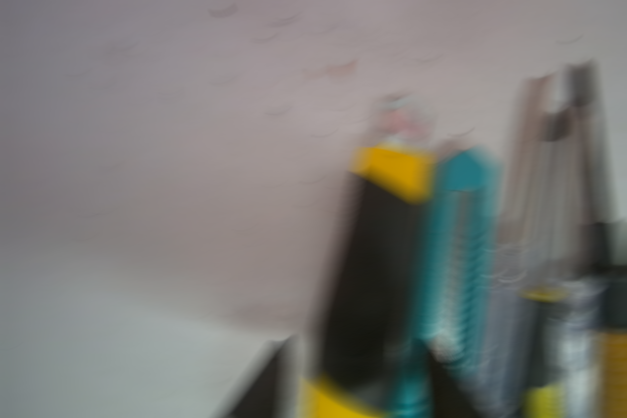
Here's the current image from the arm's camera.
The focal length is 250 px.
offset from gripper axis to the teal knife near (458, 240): 5 cm right; 2 cm up
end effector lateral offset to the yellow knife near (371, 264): 1 cm right
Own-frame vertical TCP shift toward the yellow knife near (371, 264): up
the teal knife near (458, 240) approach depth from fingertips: 4 cm
